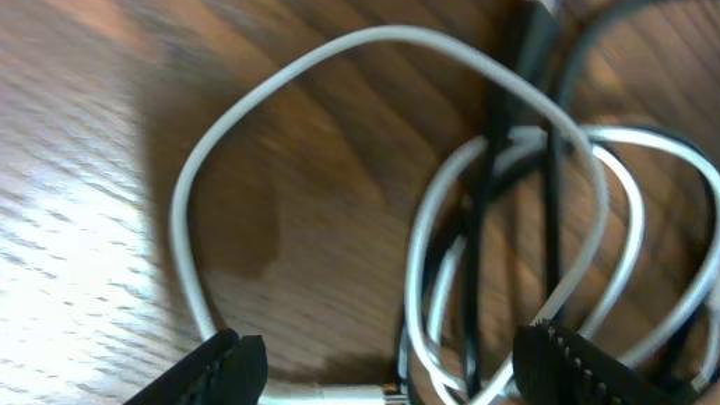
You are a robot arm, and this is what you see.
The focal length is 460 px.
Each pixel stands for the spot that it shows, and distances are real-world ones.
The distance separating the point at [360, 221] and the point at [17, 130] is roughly 75 mm.
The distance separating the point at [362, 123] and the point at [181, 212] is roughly 47 mm.
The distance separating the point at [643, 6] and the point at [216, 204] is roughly 130 mm.
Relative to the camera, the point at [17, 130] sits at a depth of 93 mm.
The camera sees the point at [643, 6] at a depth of 124 mm.
